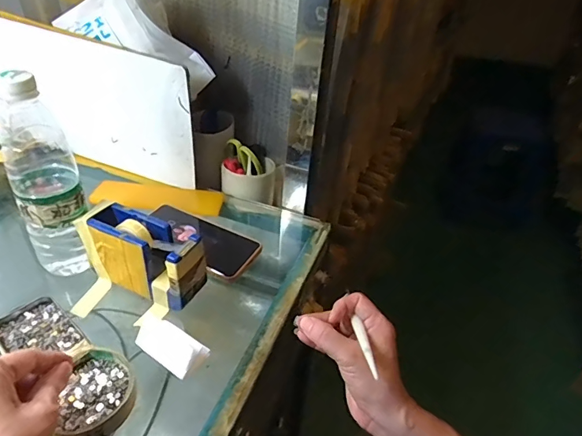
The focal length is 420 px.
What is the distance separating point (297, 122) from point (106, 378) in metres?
0.359

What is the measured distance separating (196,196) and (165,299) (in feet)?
0.729

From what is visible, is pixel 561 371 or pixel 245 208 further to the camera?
pixel 561 371

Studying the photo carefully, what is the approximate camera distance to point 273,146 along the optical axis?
681mm

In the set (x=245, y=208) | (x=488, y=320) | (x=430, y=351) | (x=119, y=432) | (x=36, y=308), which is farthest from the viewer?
(x=430, y=351)

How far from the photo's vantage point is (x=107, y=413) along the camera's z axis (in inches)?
14.37

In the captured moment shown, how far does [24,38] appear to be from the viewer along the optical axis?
24.53 inches

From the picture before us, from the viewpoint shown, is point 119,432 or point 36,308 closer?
point 36,308

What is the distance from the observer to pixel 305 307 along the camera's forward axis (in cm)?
53.6

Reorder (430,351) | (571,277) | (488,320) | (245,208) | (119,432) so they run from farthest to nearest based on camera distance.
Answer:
(430,351)
(488,320)
(571,277)
(245,208)
(119,432)

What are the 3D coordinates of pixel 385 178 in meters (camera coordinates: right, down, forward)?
(0.299, -0.124, 1.322)

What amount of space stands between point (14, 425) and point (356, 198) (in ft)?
3.408

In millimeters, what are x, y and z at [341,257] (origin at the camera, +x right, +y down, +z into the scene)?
(130, 103, 1084)

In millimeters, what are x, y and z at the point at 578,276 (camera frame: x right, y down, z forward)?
(1032, 209, 1505)

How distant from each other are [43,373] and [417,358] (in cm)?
182.1

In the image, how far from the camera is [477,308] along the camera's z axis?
168.9cm

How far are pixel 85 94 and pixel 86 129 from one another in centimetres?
6.6

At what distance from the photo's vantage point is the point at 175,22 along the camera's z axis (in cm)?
66.7

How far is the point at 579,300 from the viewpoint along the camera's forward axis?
1.448m

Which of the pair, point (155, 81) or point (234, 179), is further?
point (234, 179)

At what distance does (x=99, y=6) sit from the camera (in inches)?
22.24

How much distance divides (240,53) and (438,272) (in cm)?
131.1

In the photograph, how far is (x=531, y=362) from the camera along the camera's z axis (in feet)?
5.463
